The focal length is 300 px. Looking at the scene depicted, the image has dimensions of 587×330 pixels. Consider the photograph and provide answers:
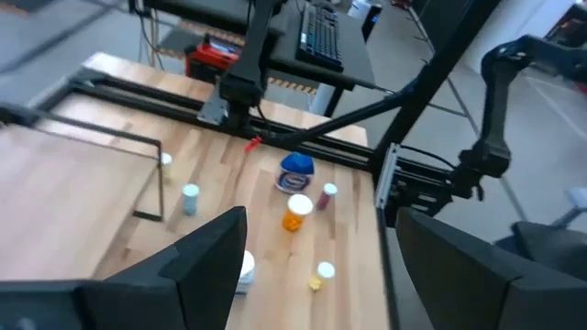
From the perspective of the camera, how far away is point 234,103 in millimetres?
655

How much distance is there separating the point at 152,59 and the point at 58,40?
1.44 m

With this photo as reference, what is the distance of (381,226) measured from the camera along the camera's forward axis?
63.7 cm

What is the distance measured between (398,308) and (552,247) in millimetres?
919

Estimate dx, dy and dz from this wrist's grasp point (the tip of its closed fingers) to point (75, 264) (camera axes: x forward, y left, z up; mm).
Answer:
(192, 236, -80)

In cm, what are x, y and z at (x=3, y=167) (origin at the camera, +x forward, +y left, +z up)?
(34.9, 34.8, 0.0)

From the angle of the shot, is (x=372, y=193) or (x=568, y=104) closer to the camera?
(x=372, y=193)

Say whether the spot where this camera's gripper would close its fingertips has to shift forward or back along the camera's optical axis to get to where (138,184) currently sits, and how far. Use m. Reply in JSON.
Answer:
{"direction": "forward", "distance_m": 0.272}

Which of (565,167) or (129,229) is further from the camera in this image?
(565,167)

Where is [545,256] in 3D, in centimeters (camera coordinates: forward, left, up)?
(101.9, -86.5, -30.8)

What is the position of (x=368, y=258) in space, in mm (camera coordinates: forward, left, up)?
(574, -140, -175)

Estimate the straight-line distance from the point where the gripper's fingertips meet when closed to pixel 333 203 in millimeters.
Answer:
542

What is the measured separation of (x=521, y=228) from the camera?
1.09 m

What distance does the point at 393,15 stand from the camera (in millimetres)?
4470

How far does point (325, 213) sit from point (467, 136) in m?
2.51

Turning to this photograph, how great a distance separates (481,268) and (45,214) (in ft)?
1.36

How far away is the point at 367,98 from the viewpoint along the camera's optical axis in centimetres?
259.2

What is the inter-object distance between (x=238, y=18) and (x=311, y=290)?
0.72m

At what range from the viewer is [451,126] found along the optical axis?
8.787 ft

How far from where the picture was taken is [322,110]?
6.262ft

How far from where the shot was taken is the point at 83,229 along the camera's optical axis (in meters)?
0.33

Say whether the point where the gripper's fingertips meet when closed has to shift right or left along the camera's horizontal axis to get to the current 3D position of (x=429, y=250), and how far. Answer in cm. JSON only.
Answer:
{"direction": "right", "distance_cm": 2.8}

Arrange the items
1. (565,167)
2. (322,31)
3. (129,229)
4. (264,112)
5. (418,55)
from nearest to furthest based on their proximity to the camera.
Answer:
(129,229), (264,112), (322,31), (565,167), (418,55)

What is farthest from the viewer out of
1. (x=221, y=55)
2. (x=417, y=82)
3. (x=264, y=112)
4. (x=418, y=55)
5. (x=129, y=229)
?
(x=418, y=55)

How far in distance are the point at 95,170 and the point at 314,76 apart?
2.256 feet

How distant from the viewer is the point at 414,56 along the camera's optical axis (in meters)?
3.59

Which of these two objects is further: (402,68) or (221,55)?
(402,68)
